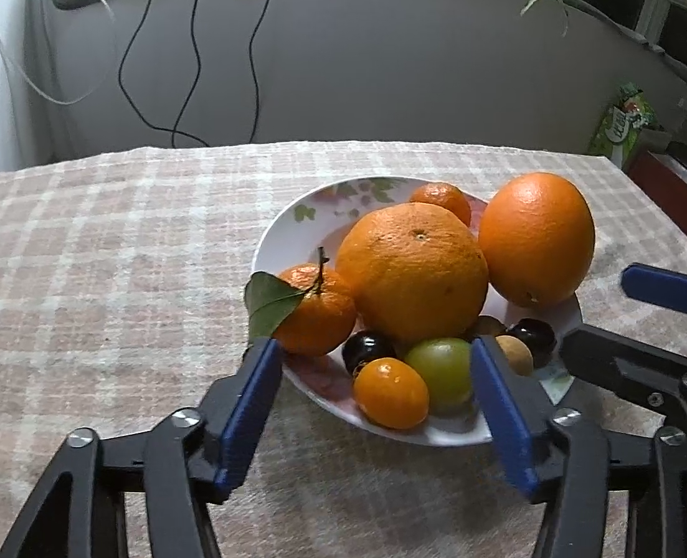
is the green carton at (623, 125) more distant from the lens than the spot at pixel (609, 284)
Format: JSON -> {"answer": true}
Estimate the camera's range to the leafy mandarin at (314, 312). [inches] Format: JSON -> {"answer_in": 5.6}
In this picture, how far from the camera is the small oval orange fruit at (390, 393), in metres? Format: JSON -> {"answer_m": 0.132}
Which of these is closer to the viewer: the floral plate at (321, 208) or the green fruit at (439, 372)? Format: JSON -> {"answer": "green fruit"}
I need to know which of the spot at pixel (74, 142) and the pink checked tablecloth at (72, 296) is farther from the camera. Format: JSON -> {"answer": "spot at pixel (74, 142)"}
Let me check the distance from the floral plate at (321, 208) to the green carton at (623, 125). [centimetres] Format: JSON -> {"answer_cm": 86.4}
